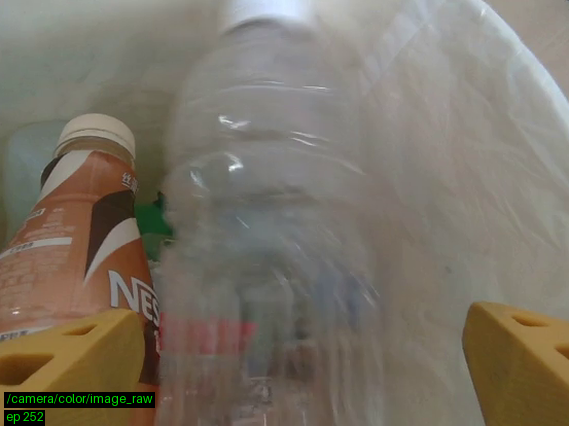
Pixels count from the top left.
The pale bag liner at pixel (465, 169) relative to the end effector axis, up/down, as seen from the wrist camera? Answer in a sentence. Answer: Shift 1.1 cm up to line up.
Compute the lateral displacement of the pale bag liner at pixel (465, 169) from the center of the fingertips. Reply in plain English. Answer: Roughly 6.0 cm to the right for the pale bag liner at pixel (465, 169).
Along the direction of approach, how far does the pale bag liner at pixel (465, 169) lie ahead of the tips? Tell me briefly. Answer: 6.2 cm or so.
